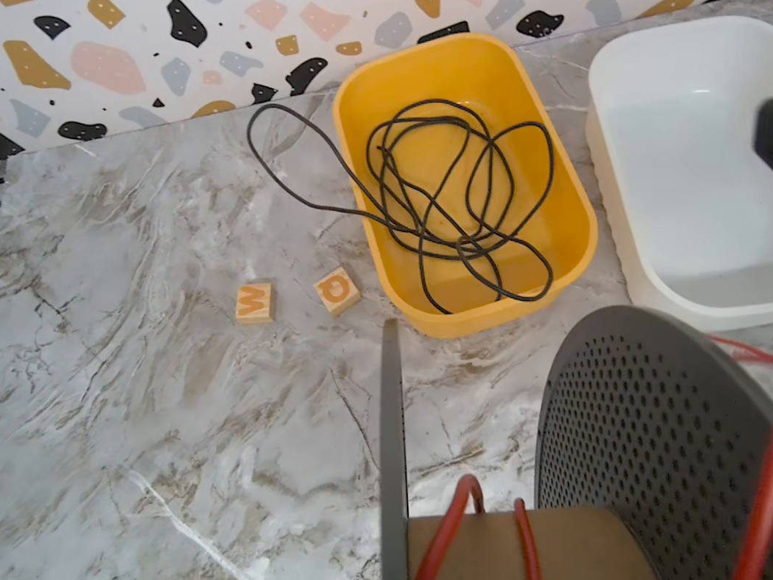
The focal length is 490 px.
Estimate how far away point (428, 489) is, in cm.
37.0
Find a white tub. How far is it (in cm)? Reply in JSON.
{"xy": [697, 186], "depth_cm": 42.7}
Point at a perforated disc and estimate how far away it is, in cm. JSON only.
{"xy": [665, 460], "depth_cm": 10.6}
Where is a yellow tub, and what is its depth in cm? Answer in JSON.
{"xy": [475, 326], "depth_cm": 37.9}
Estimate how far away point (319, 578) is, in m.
0.36
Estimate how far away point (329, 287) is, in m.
0.42
